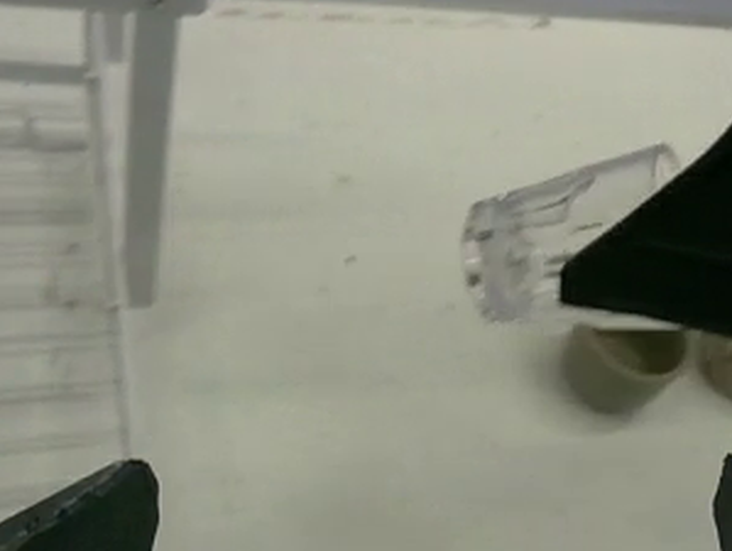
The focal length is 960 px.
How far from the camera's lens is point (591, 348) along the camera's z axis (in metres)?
0.515

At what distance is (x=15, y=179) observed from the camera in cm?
55.7

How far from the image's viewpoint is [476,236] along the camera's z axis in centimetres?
33.9

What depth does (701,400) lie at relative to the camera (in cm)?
56.1

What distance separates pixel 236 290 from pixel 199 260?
0.027 meters

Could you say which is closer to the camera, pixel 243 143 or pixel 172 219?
pixel 172 219

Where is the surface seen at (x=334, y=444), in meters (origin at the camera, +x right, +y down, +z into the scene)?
(-0.016, 0.089, 0.500)

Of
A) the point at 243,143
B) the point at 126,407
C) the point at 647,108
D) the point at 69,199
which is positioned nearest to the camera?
the point at 126,407

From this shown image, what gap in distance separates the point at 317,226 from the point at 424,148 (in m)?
0.102

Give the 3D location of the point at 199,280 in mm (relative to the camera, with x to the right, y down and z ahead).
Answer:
(-90, 4, 543)

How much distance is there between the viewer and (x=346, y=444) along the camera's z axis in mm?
501

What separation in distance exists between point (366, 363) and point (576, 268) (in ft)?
0.790

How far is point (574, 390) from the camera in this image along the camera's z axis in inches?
21.48

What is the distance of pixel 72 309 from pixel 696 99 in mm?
483

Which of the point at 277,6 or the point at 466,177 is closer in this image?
the point at 466,177

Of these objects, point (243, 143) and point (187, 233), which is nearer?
point (187, 233)

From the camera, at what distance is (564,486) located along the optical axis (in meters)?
0.510

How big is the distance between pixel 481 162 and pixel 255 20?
0.180m

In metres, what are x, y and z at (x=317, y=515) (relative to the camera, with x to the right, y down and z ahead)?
(-0.024, 0.120, 0.475)

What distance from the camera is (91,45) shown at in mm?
549

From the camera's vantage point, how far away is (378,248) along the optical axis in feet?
1.905

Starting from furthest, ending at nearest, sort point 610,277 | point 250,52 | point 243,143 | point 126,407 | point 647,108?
point 647,108, point 250,52, point 243,143, point 126,407, point 610,277

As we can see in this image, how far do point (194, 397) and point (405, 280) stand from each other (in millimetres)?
144
